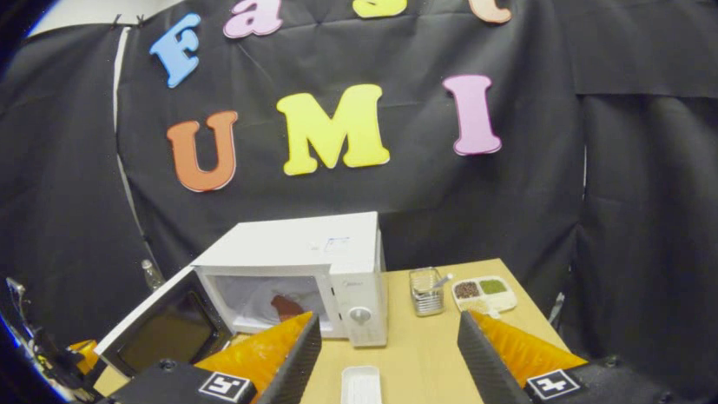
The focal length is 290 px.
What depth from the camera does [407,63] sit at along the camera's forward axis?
813 millimetres

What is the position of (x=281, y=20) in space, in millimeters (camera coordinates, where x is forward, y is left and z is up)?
(770, 294, 745)

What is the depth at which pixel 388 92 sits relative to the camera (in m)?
0.853

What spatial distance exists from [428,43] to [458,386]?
3.564 feet

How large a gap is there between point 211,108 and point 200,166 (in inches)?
10.06

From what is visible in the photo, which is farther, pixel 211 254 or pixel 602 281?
pixel 602 281

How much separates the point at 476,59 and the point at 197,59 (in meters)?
1.032

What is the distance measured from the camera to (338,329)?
0.567 m

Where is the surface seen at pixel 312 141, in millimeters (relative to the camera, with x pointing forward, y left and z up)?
(918, 159, 236)

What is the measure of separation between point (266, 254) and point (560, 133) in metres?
1.023

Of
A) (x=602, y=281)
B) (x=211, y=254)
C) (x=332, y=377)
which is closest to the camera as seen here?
(x=332, y=377)

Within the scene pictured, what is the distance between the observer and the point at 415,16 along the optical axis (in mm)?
747

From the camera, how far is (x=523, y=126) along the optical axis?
31.51 inches

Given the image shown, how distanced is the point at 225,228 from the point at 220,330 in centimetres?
55.6

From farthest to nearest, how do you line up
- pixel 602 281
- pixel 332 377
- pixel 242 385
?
pixel 602 281 > pixel 332 377 > pixel 242 385

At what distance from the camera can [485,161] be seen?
0.859m

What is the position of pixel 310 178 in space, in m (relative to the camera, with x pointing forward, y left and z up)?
(0.952, 0.170, 0.093)

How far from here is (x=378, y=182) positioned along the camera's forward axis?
0.935 m

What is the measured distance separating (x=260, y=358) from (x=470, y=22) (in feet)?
3.607

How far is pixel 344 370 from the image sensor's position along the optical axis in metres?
0.467

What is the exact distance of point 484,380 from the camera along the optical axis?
8.4 centimetres

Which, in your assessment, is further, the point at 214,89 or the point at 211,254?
the point at 214,89

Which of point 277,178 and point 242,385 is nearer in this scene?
point 242,385
